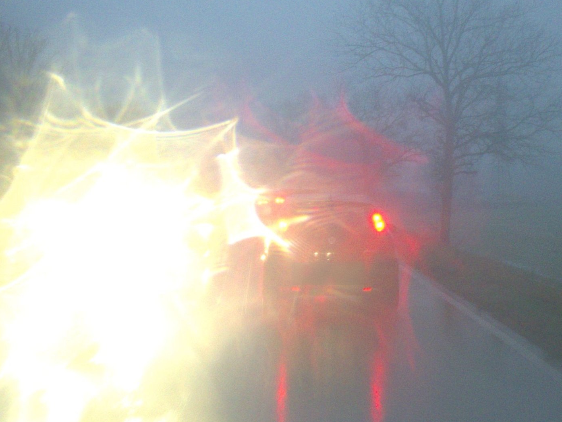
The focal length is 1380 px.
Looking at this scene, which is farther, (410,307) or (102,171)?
(102,171)

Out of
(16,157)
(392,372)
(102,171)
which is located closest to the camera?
(392,372)

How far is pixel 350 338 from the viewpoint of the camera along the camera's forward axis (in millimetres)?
15782

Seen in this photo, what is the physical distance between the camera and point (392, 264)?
15892 mm

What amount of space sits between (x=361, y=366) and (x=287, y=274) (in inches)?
53.0

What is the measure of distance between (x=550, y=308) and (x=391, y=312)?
6.70 feet

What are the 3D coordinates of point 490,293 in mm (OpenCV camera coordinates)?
(2942, 1149, 19373)

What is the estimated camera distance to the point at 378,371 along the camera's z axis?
15848 mm

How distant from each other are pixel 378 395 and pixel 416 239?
183 cm

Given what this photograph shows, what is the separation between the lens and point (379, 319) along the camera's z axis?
15.9 meters

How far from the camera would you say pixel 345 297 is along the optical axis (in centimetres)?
1582

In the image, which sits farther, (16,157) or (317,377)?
(16,157)

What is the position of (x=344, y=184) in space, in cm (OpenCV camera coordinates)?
(73, -31, 1586)

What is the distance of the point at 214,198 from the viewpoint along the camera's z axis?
6031 centimetres

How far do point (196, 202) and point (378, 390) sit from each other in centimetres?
4468

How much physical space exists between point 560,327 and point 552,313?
1364 millimetres

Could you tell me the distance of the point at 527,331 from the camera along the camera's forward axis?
48.4ft

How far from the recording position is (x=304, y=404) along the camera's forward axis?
1590 centimetres

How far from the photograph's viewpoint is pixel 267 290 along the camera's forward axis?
16.0 meters

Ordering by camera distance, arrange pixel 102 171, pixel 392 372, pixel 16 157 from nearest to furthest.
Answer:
pixel 392 372 → pixel 102 171 → pixel 16 157

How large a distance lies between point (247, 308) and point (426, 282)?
6.83ft

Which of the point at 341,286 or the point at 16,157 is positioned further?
the point at 16,157

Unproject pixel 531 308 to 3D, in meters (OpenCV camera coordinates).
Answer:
(3.00, 1.15, 16.41)
